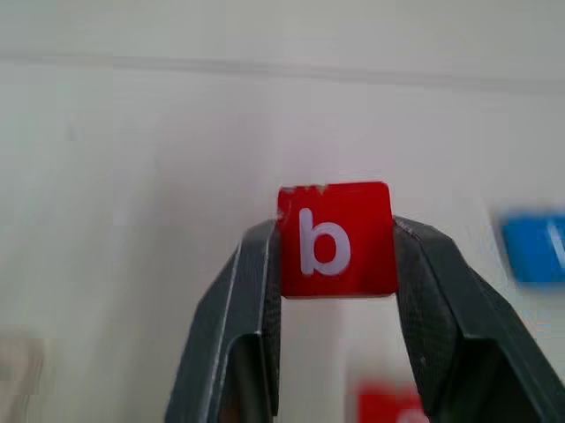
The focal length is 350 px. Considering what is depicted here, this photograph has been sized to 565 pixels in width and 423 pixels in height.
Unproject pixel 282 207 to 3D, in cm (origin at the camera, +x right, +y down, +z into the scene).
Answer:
(0.1, -0.1, 10.3)

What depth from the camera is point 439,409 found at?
0.222 ft

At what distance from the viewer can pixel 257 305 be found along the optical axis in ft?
0.213

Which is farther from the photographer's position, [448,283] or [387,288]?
[387,288]

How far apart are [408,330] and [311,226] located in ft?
0.120

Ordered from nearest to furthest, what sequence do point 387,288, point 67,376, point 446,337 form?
point 446,337 < point 387,288 < point 67,376

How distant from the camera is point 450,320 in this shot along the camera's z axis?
6.1cm

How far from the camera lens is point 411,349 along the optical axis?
3.11 inches

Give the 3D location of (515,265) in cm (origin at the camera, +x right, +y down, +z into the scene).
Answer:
(10.1, 2.3, 14.6)

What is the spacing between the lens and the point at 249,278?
0.232ft

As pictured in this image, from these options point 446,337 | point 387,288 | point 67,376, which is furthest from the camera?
point 67,376

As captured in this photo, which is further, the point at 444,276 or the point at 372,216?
the point at 372,216

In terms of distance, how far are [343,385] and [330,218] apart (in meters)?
0.052

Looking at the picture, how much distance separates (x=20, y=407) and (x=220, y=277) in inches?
4.13

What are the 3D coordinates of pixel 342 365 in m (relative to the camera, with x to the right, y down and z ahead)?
(0.020, 0.047, 0.106)

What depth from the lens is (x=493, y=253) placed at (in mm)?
149

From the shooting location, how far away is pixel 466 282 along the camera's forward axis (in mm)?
66

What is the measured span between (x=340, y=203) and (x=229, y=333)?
0.052 meters

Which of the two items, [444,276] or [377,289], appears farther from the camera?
[377,289]

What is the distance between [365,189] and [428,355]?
0.153 feet

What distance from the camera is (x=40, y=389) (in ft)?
0.401

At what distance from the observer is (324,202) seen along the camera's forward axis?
0.331ft

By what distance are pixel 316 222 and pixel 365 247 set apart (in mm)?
15
